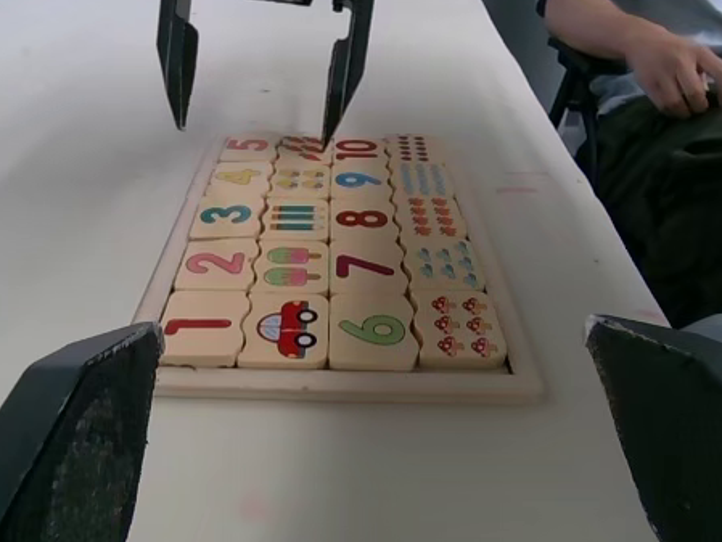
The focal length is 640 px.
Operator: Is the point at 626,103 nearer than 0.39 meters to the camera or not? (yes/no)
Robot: no
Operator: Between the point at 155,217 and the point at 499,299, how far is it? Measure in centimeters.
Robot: 15.3 centimeters
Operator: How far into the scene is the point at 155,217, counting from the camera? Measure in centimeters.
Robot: 27.6 centimeters
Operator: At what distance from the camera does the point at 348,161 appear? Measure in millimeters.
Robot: 321 millimeters
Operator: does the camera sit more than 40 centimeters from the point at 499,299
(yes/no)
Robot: no
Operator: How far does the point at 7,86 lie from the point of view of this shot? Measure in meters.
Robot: 0.415 meters
